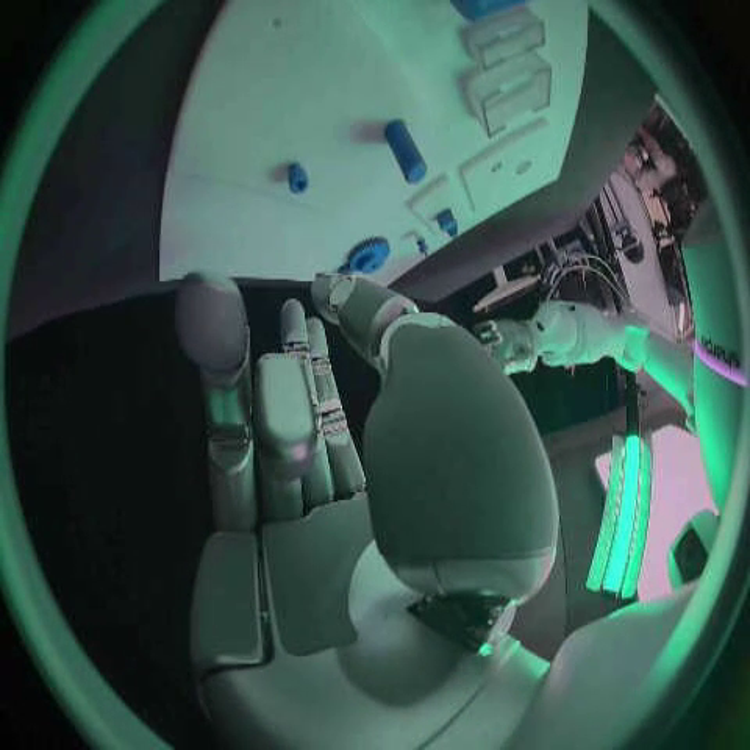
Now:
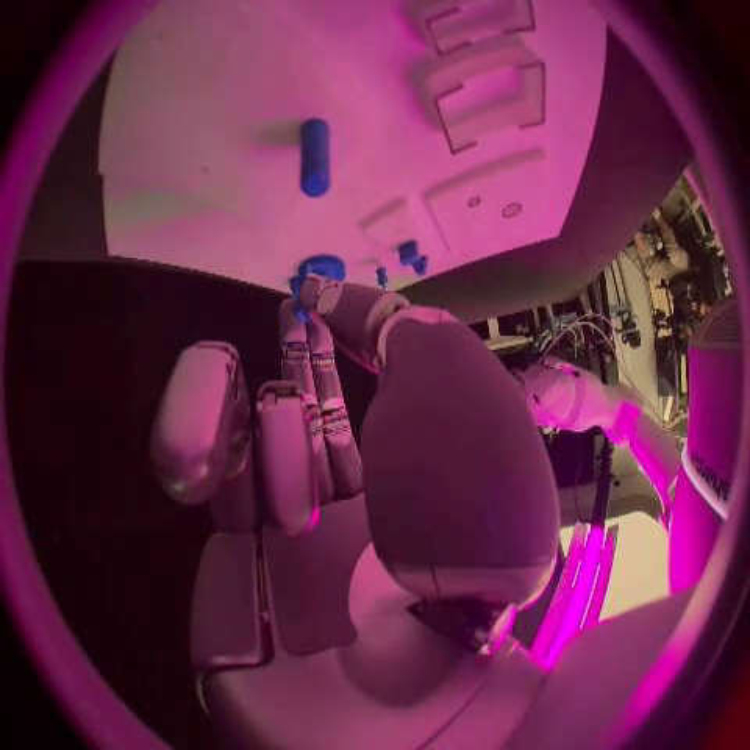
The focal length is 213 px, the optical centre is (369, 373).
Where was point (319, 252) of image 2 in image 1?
[369, 236]
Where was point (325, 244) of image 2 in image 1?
[375, 227]
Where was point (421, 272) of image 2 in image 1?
[453, 234]
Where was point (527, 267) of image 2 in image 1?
[534, 211]
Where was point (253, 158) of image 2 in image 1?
[335, 154]
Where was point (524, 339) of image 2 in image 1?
[531, 279]
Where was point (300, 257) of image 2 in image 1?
[353, 243]
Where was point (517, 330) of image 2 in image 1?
[524, 271]
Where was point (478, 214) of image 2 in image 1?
[499, 177]
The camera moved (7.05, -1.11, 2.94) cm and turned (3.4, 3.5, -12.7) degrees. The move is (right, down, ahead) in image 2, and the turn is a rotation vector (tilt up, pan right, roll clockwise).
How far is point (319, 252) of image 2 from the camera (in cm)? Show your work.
Match in image 1: (369, 236)
Lens distortion: too large to triangulate
Depth by eye ≈ 22.3 cm
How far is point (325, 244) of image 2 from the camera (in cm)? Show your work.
Match in image 1: (375, 227)
Lens distortion: too large to triangulate
Depth by eye ≈ 21.3 cm
